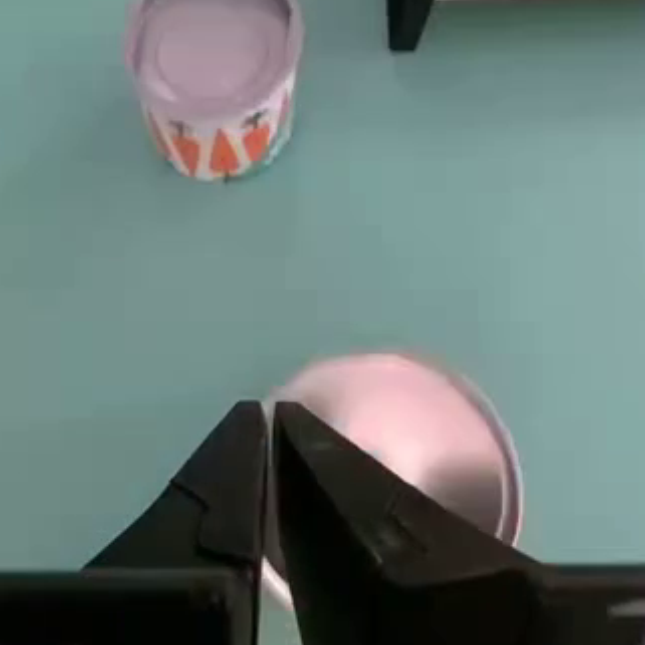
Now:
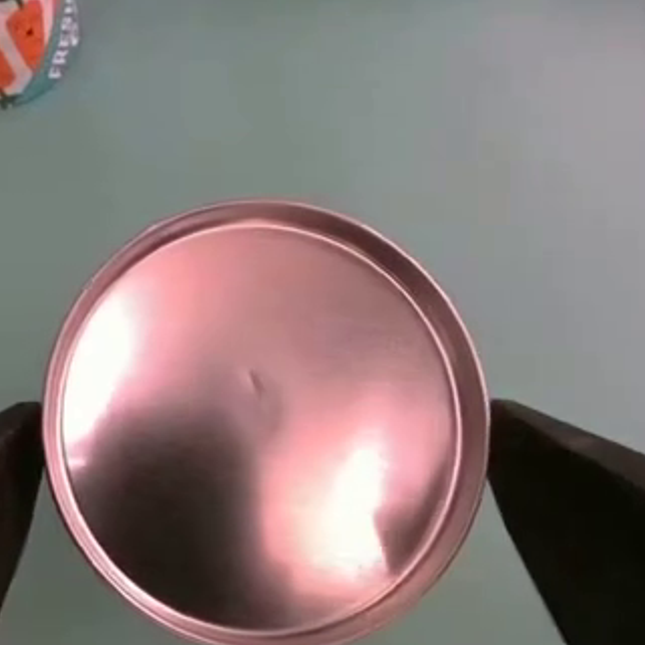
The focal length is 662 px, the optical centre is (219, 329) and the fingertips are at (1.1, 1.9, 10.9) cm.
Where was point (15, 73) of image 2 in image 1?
[239, 163]
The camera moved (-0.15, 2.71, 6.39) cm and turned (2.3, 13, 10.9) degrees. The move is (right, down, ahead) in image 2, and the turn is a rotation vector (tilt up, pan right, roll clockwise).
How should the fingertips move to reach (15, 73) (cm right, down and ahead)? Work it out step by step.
Match in image 1: (239, 163)
Lens distortion: small
Without the rotation = (239, 163) rotated by (-2.3, -13, -10.9) degrees = (58, 201)
Disparity in y = 201 - 73 = 128 px
Pixels from centre = 201 - 329 = -128 px
Depth = (focal length * move down - pixels from centre * move ahead) / disparity = (662 * 2.71 - (-128) * 6.39) / 128 = (1794.02 - (-817.92)) / 128 = 2611.94 / 128 = 20.4 cm
Right of the camera ~ -6.4 cm
Down from the camera ~ -8.0 cm
Offset = (right, down, depth) - fingertips = (-6.4, -8.0, 20.4) - (1.1, 1.9, 10.9) = (-7.5, -9.9, 9.5) cm
Between the fingers? no
